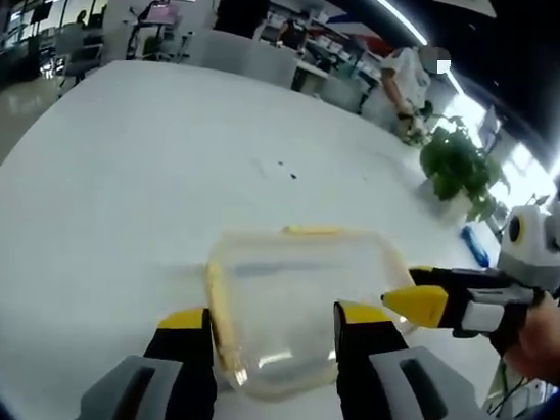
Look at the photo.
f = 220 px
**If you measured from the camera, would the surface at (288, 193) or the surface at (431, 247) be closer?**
The surface at (288, 193)

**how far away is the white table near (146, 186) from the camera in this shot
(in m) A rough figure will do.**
0.22 metres

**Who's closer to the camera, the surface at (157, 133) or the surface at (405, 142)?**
The surface at (157, 133)

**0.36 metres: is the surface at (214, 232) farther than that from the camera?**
No

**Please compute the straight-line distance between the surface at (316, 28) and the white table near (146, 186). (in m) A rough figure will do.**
5.00 metres

